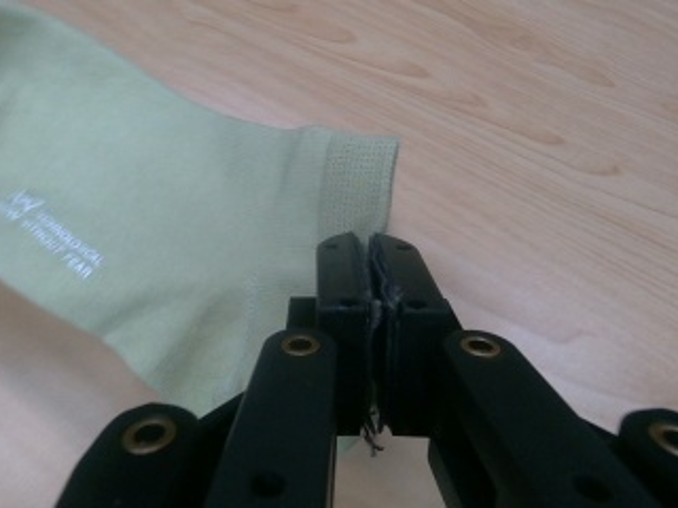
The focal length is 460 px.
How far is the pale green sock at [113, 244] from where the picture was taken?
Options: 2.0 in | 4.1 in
4.1 in
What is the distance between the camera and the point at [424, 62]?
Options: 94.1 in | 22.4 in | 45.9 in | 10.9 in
10.9 in
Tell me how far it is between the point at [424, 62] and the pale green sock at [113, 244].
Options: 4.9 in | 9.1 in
9.1 in
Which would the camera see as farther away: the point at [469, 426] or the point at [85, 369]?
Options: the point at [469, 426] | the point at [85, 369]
the point at [85, 369]
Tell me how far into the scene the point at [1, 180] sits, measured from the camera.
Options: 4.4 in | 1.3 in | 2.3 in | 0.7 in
4.4 in
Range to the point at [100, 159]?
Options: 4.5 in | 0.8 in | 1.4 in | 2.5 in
4.5 in
